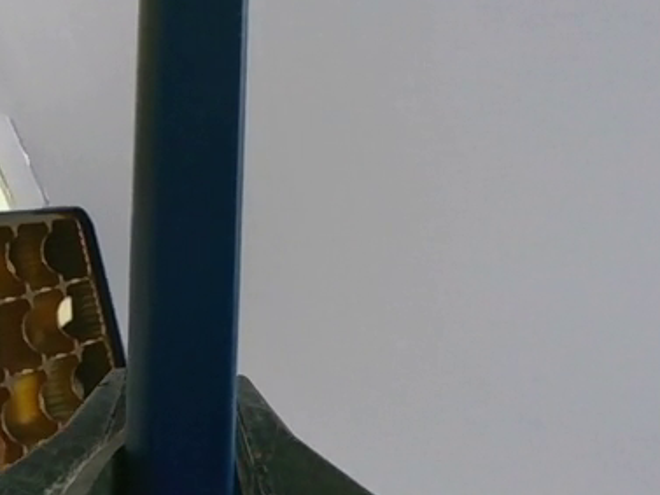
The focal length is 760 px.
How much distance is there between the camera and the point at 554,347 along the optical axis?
56.8 cm

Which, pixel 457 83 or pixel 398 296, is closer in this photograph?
pixel 457 83

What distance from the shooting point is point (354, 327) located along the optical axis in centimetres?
57.3

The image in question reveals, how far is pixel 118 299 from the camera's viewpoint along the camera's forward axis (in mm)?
567

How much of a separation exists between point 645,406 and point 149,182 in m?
0.560

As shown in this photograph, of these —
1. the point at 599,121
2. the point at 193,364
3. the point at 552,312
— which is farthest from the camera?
the point at 552,312

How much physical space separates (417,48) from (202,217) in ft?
1.400

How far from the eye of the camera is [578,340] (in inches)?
22.25

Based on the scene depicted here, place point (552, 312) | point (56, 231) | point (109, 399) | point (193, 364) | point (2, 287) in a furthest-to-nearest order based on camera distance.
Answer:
point (552, 312), point (56, 231), point (2, 287), point (109, 399), point (193, 364)

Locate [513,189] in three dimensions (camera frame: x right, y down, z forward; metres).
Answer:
(0.116, -0.037, 0.526)

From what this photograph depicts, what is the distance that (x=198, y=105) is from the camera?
0.299ft

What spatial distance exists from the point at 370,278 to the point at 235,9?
1.539 feet

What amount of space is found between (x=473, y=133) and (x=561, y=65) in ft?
0.205

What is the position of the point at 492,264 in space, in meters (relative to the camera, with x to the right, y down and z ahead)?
(0.108, 0.013, 0.547)

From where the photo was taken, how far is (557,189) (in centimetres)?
52.5

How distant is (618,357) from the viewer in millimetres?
567

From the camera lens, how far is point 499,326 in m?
0.566

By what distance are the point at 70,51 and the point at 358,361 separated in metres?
0.307

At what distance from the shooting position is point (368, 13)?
0.488m

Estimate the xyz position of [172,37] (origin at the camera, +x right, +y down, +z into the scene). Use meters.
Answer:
(-0.019, -0.025, 0.092)

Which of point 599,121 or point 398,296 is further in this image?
point 398,296

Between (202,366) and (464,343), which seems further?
(464,343)

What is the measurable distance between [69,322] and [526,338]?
0.320 m
